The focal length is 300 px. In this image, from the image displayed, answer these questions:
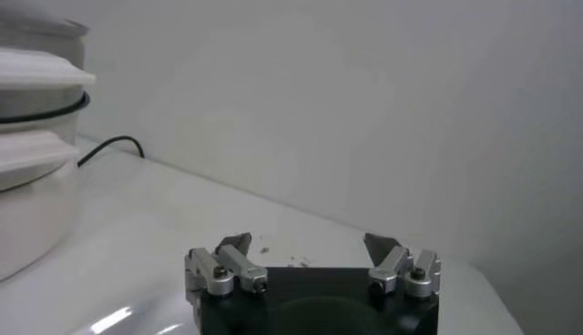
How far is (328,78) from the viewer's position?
0.461m

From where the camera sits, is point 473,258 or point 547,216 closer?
point 547,216

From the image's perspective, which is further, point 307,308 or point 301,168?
point 301,168

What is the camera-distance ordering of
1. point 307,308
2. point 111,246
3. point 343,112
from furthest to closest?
point 343,112, point 111,246, point 307,308

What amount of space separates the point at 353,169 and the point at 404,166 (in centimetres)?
8.0

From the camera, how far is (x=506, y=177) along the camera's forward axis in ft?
1.441

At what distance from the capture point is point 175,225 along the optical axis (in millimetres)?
404

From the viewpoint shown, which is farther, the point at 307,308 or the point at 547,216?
the point at 547,216

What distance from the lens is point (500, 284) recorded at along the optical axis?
0.489 metres

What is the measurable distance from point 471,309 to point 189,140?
1.681 ft

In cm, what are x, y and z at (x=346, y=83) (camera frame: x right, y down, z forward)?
(7.9, -13.1, 45.6)

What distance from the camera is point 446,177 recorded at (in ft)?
1.510

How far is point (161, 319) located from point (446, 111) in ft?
1.428

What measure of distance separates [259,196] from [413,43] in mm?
350

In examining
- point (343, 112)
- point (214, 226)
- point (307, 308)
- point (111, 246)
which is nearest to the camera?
point (307, 308)

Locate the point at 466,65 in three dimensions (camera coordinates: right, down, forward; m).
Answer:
(0.239, -0.144, 0.411)

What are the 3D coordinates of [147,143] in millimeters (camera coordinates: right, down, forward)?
(-285, -49, 573)

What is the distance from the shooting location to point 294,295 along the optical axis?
5.66 inches

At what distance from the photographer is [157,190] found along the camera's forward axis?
0.477 meters

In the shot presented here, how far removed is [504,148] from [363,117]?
0.674ft

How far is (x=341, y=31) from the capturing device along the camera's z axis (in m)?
0.438

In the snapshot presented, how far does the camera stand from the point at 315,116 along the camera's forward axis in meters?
0.483

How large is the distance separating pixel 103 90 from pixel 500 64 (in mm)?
665
